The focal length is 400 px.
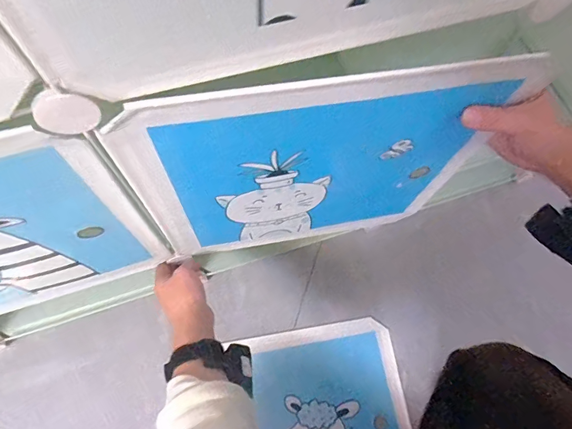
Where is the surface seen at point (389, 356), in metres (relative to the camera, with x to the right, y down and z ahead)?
(0.188, 0.257, 0.724)

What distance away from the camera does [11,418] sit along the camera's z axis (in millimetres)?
671

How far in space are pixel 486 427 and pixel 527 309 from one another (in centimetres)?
53.5

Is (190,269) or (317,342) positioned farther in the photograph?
(317,342)

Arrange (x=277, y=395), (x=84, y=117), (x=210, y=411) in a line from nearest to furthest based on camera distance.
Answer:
(x=84, y=117), (x=210, y=411), (x=277, y=395)

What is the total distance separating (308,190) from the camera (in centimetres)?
44.1

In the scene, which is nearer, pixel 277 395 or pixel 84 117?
pixel 84 117

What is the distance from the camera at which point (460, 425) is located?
396mm

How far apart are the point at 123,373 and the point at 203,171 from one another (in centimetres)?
53.2

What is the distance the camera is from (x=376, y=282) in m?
0.778

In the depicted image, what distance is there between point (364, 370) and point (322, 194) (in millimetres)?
414

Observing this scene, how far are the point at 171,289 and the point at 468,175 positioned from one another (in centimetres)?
62.9

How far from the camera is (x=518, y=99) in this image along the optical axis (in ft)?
1.084

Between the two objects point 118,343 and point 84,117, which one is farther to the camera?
point 118,343

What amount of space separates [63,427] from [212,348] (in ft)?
1.421

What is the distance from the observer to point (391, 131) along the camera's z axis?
36.7 centimetres

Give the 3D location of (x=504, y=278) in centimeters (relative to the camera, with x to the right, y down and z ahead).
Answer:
(46.6, 13.7, 85.0)

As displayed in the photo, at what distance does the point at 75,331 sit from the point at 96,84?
25.62 inches

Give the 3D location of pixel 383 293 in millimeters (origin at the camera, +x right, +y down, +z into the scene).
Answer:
(188, 152, 771)

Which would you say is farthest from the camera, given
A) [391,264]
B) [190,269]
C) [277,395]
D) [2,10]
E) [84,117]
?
[391,264]

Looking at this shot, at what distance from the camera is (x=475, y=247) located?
0.865 m

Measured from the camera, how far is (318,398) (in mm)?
693

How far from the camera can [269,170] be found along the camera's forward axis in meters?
0.371
